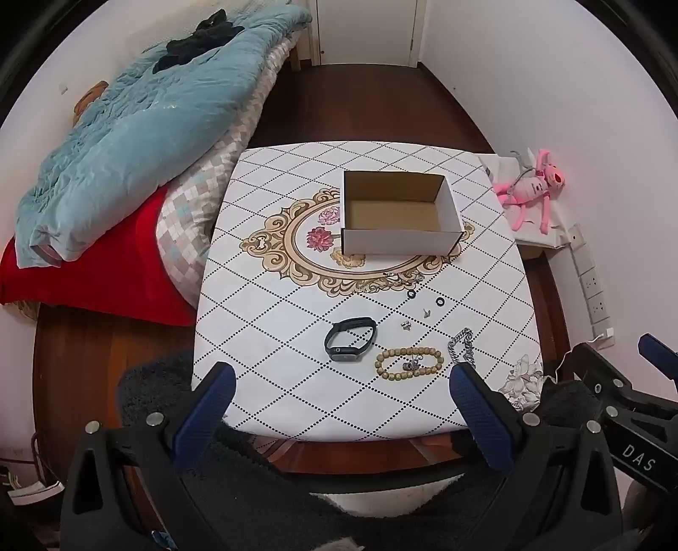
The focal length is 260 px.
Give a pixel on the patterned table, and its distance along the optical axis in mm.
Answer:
(297, 381), 332 mm

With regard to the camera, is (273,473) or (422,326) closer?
(273,473)

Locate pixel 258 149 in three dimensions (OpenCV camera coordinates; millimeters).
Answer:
(-188, -315, 512)

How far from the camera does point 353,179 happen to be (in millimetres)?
400

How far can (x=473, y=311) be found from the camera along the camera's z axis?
36.6 cm

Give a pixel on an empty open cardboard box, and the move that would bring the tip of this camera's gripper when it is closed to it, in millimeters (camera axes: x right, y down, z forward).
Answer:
(398,212), offset (100, -167, 303)

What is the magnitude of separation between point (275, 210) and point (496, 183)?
830mm

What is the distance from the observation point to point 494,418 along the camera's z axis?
6.8 cm

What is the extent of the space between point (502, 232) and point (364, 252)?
28.0cm

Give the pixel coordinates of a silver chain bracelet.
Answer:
(461, 349)

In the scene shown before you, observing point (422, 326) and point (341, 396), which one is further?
point (422, 326)

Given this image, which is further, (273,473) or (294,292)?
(294,292)

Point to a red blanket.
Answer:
(98, 275)

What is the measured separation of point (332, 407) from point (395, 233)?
251 mm

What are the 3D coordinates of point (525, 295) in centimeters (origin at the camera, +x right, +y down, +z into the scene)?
(32.3, 1.3, 37.3)

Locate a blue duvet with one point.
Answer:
[140,127]

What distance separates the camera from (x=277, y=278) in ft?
1.279

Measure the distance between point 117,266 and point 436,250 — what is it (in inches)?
25.24

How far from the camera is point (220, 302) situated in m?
0.375

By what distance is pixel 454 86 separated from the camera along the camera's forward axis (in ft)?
4.022

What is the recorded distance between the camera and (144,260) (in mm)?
396

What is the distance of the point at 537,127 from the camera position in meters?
0.668

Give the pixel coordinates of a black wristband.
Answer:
(350, 344)
